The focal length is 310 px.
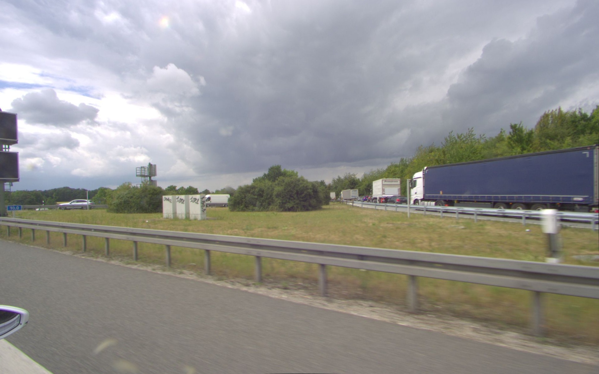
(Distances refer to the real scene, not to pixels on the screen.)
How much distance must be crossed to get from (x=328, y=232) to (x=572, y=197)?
46.5ft

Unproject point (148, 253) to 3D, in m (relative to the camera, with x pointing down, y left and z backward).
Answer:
(1.60, 4.12, -8.33)

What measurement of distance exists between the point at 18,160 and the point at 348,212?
22949mm

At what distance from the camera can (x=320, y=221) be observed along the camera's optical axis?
17.7 meters

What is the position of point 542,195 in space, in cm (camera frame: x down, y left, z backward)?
(19, -1451, -1828)

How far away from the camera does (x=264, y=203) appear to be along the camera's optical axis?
1303 inches

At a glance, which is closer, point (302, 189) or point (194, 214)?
point (194, 214)

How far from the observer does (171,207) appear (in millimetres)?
24627

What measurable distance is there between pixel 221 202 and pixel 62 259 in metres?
50.1

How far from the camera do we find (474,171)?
2329cm

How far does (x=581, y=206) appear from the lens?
16.8 meters

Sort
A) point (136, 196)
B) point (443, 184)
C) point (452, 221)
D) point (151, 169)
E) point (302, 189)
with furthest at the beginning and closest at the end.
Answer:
point (151, 169), point (136, 196), point (302, 189), point (443, 184), point (452, 221)

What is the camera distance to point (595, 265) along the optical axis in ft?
23.7

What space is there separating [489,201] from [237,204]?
23.8 m

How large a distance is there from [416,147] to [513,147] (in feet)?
145

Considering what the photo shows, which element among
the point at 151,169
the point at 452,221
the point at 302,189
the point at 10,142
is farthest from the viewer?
the point at 151,169

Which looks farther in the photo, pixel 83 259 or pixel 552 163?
pixel 552 163

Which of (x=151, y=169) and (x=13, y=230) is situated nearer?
(x=13, y=230)

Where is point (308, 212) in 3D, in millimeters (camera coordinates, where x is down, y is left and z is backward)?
(1790, -760, -28738)

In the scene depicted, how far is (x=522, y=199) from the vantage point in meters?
19.5

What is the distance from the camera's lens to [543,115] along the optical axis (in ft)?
107

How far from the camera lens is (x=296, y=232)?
14022 millimetres

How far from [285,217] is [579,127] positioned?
27706 millimetres
